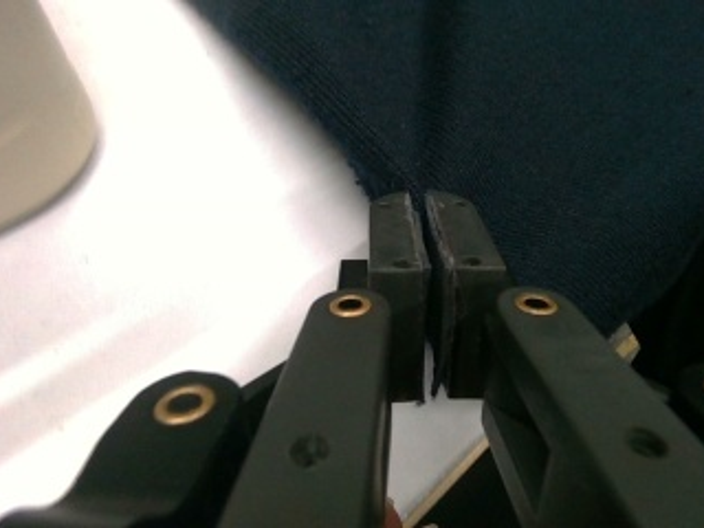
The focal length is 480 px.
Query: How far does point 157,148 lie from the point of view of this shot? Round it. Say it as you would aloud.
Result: Six inches.
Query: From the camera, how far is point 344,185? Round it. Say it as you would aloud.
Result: Six inches.
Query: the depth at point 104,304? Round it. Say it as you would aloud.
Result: Five inches.
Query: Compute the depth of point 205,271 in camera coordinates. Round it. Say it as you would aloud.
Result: Five inches.
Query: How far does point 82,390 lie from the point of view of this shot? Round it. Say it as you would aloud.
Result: Five inches.
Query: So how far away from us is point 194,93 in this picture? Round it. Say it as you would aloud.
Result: Six inches.
